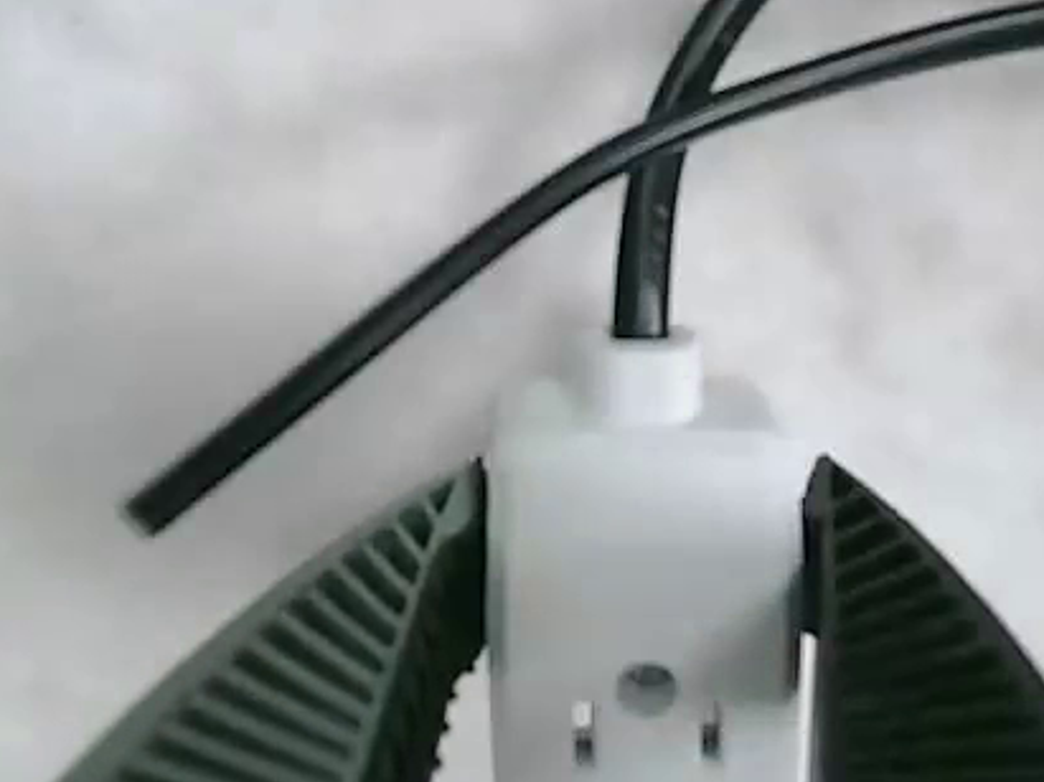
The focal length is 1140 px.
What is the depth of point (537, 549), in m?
0.108
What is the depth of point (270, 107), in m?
0.119
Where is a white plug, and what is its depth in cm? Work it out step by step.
Pixel: (649, 478)
Opposite edges: (488, 611), (796, 611)
Size in pixels = 796 - 488 = 308 px
Actual size ≈ 2.9 cm
Distance = focal length · actual size / size in pixels = 1140 · 2.9 / 308 = 10.7 cm
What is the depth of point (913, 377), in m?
0.136
